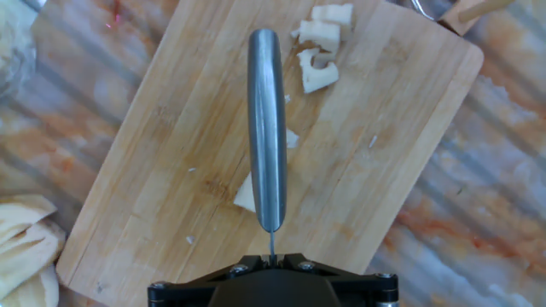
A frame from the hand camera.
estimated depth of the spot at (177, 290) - 4.8 inches.
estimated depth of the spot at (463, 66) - 12.3 inches.
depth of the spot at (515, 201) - 13.6 inches.
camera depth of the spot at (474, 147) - 13.3 inches.
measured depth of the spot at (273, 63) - 6.3 inches.
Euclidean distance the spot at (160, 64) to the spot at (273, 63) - 7.0 inches.
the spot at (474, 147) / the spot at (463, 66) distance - 2.9 inches.
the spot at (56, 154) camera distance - 13.2 inches.
